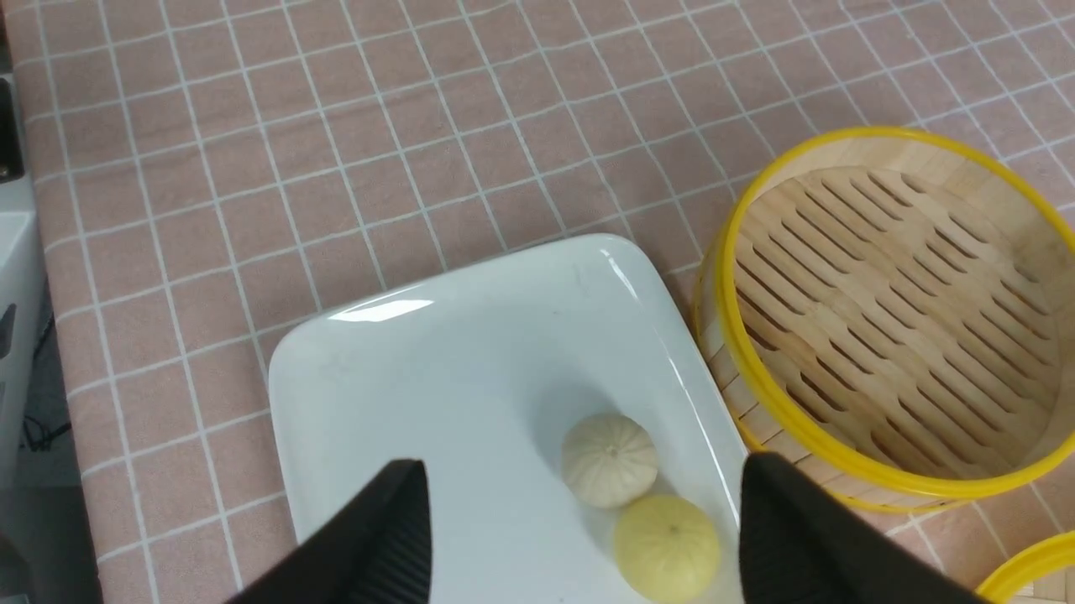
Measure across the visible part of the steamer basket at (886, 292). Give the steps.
Real span ≈ 23.0 cm
Edges: (884, 127), (884, 510)
Span in the image = 510 - 127 = 383 px
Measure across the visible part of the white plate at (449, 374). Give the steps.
Real span ≈ 25.4 cm
Edges: (273, 420), (730, 418)
Span in the image = sqrt((730 - 273)^2 + (420 - 418)^2) = 457 px
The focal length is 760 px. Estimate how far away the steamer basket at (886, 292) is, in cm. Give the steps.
Distance = focal length * real span / span in the image = 760 * 23.0 / 383 = 45.6 cm
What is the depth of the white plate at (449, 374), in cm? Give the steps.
Distance = focal length * real span / span in the image = 760 * 25.4 / 457 = 42.2 cm
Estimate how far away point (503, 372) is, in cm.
45.4
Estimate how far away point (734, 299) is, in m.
0.417
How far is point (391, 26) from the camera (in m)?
0.556
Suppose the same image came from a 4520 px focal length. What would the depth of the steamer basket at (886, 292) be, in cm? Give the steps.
Distance = focal length * real span / span in the image = 4520 * 23.0 / 383 = 271.4 cm
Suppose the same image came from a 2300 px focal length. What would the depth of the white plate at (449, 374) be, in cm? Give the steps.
Distance = focal length * real span / span in the image = 2300 * 25.4 / 457 = 127.8 cm
